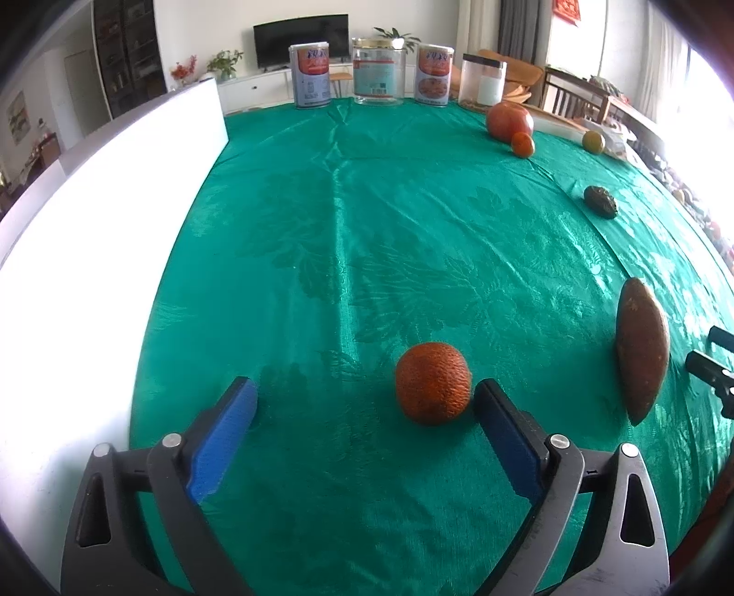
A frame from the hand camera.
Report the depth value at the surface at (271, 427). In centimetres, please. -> 10.6 cm.
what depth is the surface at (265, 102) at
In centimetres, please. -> 201.5 cm.
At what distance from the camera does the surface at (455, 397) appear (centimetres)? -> 9.3 cm.
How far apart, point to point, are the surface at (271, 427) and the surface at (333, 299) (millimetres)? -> 71 mm.
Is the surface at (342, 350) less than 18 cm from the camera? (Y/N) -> Y.
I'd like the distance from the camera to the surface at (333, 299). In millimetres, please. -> 146 mm.
